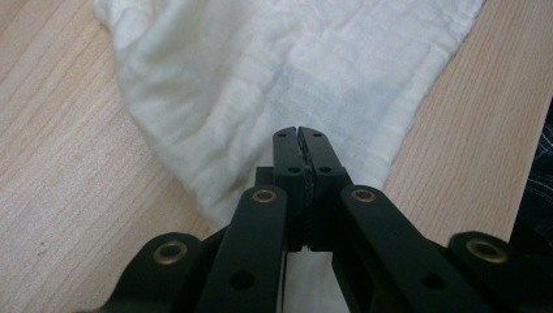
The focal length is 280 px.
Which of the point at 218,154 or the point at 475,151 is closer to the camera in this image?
the point at 218,154

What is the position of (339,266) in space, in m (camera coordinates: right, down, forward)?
(0.017, 0.030, 0.078)

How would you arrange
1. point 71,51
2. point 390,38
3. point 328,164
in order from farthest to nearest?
point 390,38 > point 71,51 > point 328,164

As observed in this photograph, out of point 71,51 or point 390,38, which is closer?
point 71,51

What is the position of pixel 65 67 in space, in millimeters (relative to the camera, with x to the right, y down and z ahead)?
(-81, -34, 107)

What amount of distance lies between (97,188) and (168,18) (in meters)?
0.065

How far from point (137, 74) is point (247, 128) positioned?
0.042 m

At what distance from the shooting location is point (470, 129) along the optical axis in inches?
5.10

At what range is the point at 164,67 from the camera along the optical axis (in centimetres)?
9.6

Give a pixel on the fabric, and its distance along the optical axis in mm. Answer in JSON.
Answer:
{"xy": [287, 72], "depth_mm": 121}

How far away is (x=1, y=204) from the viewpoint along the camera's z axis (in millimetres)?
94

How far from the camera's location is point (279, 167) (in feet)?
0.266

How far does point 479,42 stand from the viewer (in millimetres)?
142

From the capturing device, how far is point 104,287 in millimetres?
93

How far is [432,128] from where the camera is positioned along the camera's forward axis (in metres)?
0.126

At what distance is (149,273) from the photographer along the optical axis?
0.177 feet

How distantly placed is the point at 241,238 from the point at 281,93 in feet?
0.241
